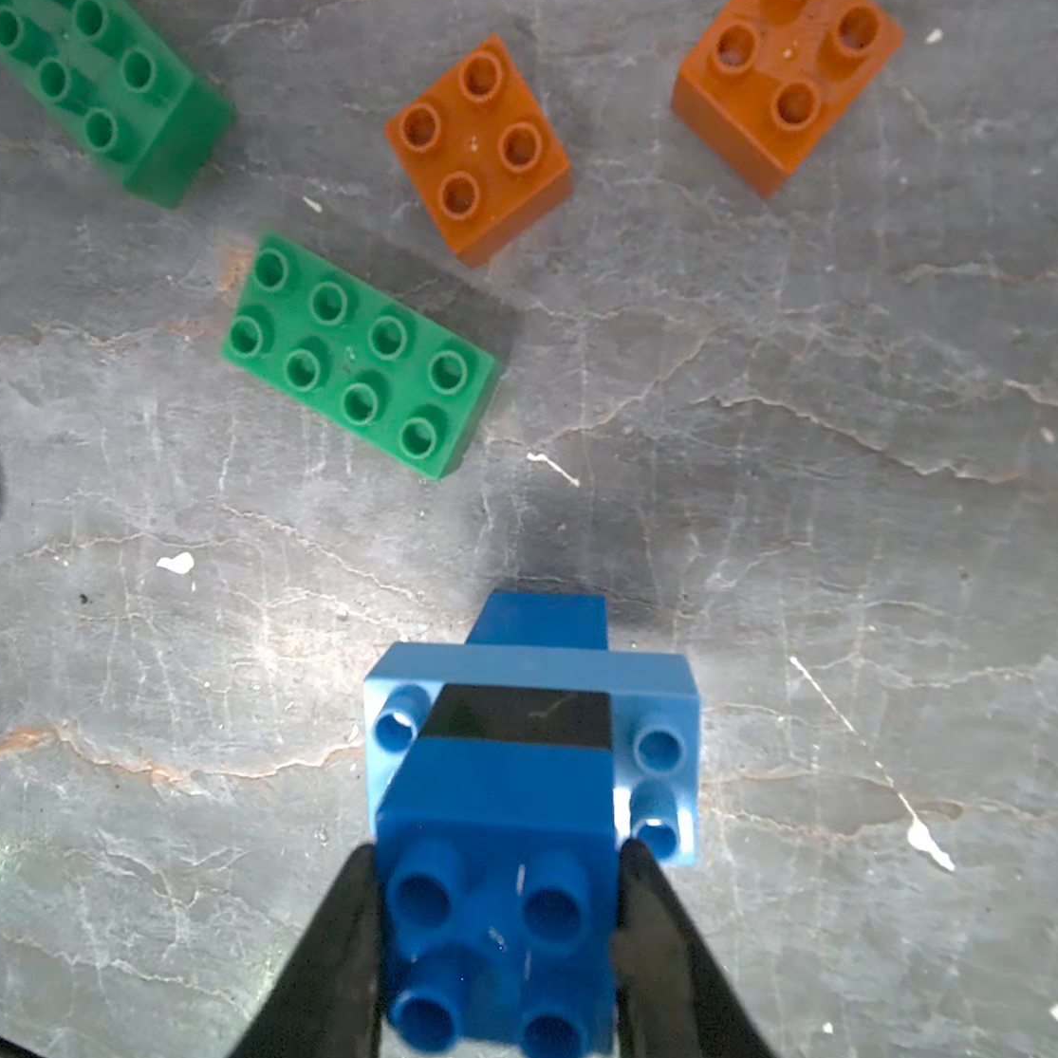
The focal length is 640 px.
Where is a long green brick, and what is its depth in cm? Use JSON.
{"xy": [52, 18], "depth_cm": 15.4}
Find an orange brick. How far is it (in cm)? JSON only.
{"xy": [798, 42], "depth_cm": 12.9}
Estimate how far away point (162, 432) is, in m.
0.186
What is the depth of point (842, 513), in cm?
15.9
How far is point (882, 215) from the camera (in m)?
0.148
